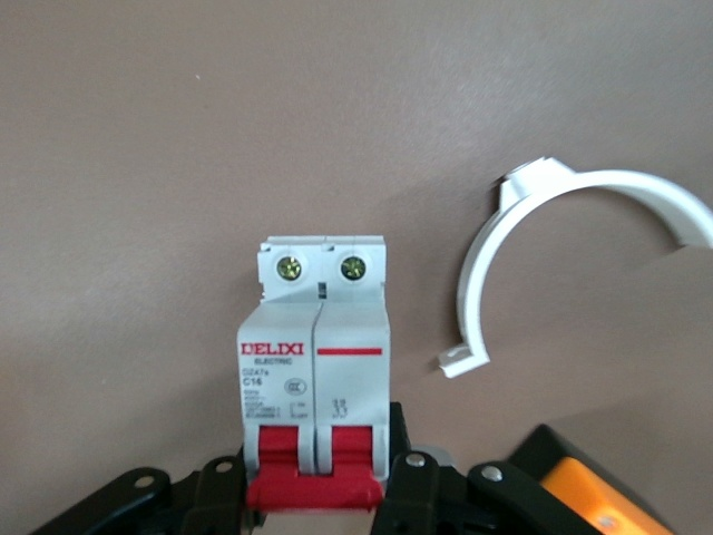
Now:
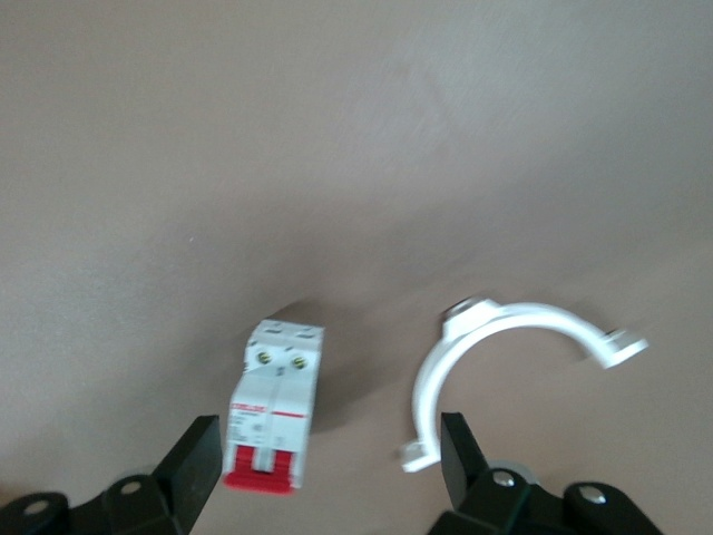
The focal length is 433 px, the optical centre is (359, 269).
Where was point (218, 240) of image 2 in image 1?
[231, 80]
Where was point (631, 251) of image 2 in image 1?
out of view
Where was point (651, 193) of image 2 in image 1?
out of view
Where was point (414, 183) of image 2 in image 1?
[466, 12]
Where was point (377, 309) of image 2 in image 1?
[416, 172]
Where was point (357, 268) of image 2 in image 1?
[393, 119]
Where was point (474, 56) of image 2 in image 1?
out of view
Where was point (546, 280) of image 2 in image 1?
[626, 141]
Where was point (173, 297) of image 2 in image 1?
[176, 151]
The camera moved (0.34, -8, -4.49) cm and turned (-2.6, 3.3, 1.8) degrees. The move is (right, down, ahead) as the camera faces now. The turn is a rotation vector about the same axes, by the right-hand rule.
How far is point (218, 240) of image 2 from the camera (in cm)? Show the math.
In image 1: (231, 80)
Lens distortion: small
Corrected for the turn = (231, 80) rotated by (2.6, -3.3, -1.8) degrees = (194, 57)
Disparity in y = 57 - 240 = -183 px
Pixels from centre = 57 - 269 = -212 px
Depth = (focal length * move down - pixels from centre * move ahead) / disparity = (433 * (-8) - (-212) * (-4.49)) / (-183) = (-3464 - 951.88) / (-183) = -4415.88 / (-183) = 24.1 cm
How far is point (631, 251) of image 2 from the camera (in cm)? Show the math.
In image 1: out of view, so can't triangulate
Estimated depth ~ 24.9 cm
